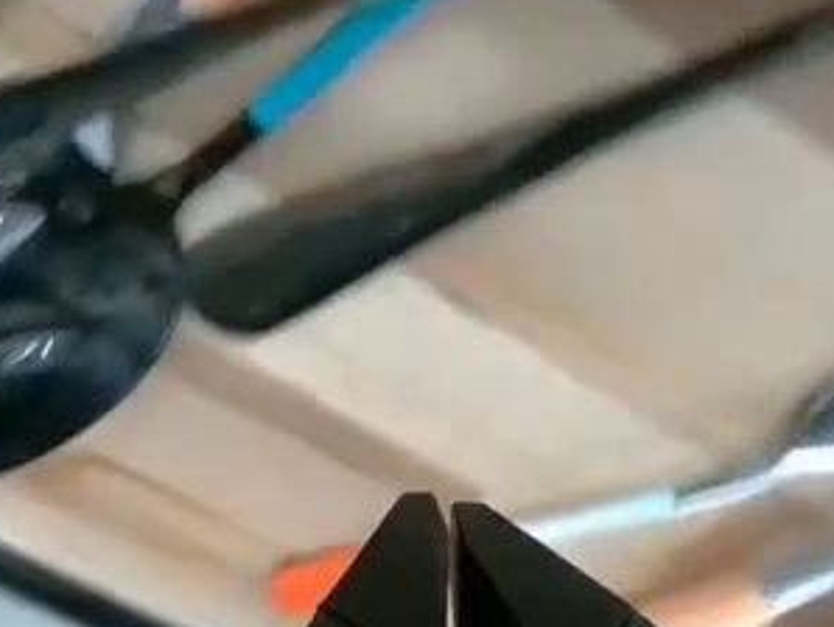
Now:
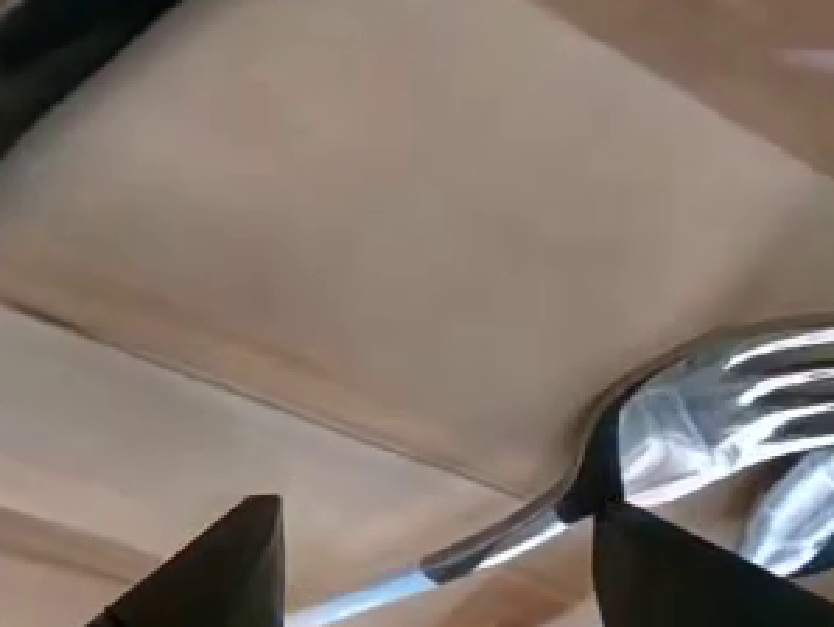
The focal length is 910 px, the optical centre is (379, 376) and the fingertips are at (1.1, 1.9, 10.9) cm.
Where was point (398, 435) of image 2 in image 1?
[651, 404]
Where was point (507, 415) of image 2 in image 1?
[733, 397]
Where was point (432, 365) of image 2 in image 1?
[691, 360]
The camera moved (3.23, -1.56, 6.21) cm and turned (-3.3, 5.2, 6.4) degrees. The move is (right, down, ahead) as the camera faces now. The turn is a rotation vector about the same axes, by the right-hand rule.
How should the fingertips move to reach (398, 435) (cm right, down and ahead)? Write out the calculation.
Same point in image 1: (651, 404)
Lens distortion: small
Without the rotation = (651, 404) rotated by (3.3, -5.2, -6.4) degrees = (562, 326)
Disparity in x = 562 - 398 = 164 px
Pixels from centre = 562 - 379 = 183 px
Depth = (focal length × move right - pixels from centre × move ahead) / disparity = (910 × 3.23 - 183 × 6.21) / 164 = (2939.3 - 1136.43) / 164 = 1802.87 / 164 = 11.0 cm
Right of the camera = (x - centre x) × depth / focal length = (398 - 379) × 11.0 / 910 = 0.2 cm
Down from the camera = (y - centre y) × depth / focal length = (435 - 376) × 11.0 / 910 = 0.7 cm
Offset = (right, down, depth) - fingertips = (0.2, 0.7, 11.0) - (1.1, 1.9, 10.9) = (-0.9, -1.2, 0.1) cm
Would the fingertips close on that exact spot? maybe
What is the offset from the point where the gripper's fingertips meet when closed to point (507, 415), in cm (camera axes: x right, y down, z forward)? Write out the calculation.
Same point in image 1: (733, 397)
Lens distortion: small
Without the rotation = (733, 397) rotated by (3.3, -5.2, -6.4) degrees = (639, 311)
Disparity in x = 639 - 507 = 132 px
Pixels from centre = 639 - 379 = 260 px
Depth = (focal length × move right - pixels from centre × move ahead) / disparity = (910 × 3.23 - 260 × 6.21) / 132 = (2939.3 - 1614.6) / 132 = 1324.7 / 132 = 10.0 cm
Right of the camera = (x - centre x) × depth / focal length = (507 - 379) × 10.0 / 910 = 1.4 cm
Down from the camera = (y - centre y) × depth / focal length = (415 - 376) × 10.0 / 910 = 0.4 cm
Offset = (right, down, depth) - fingertips = (1.4, 0.4, 10.0) - (1.1, 1.9, 10.9) = (0.3, -1.5, -0.9) cm
Would the fingertips close on that exact spot? maybe
